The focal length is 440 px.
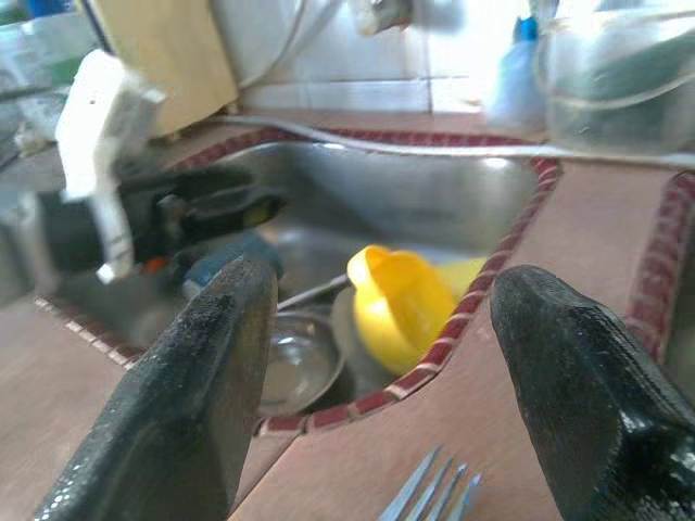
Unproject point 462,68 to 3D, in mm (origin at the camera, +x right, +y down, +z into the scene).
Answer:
(122, -198, 462)

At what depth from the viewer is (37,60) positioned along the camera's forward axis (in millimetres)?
608

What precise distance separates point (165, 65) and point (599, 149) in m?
0.50

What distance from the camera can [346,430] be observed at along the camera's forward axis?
7.13 inches

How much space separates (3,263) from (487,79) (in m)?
0.38

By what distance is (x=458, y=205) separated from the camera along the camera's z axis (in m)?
0.44

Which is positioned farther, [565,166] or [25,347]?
[565,166]

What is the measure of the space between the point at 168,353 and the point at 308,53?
1.885 ft

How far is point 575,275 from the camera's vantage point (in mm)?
232

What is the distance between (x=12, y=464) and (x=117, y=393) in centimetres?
20.4

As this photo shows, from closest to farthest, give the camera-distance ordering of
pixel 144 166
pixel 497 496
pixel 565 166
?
pixel 497 496 < pixel 144 166 < pixel 565 166

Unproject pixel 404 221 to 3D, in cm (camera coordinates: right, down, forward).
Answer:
(6.5, -3.9, 50.0)

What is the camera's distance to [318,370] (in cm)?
41.0

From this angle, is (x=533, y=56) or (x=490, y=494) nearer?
(x=490, y=494)

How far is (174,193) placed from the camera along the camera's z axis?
249mm

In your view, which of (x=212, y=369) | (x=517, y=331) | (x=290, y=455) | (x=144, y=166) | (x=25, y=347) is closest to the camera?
(x=212, y=369)

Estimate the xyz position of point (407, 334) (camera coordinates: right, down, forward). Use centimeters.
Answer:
(4.5, 5.9, 32.6)

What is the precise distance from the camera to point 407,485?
15.7cm

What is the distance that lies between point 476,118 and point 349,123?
154 mm

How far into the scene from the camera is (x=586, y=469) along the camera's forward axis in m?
0.07

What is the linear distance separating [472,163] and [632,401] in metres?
0.37

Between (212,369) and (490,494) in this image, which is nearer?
(212,369)

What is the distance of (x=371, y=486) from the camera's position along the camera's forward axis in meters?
0.16
